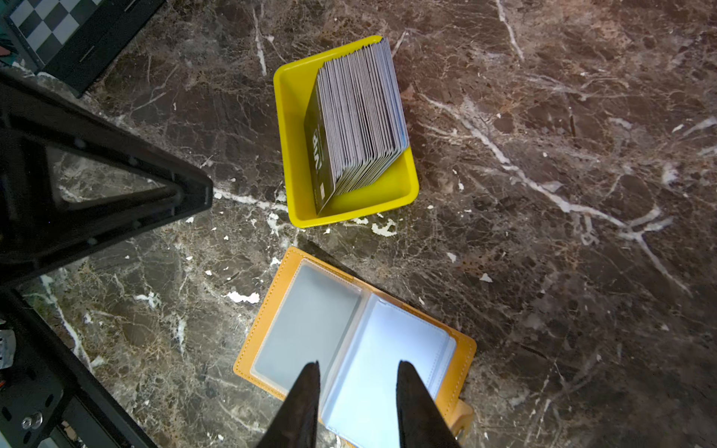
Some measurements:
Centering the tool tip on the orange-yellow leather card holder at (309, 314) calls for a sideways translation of 4 cm left.
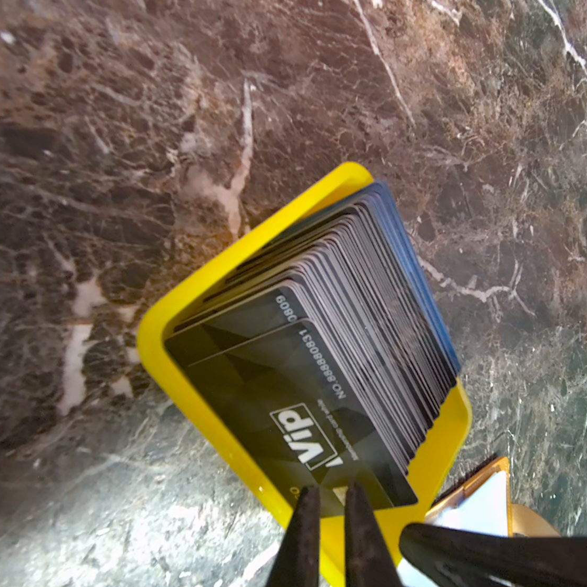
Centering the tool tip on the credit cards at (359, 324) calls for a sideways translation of 1 cm right.
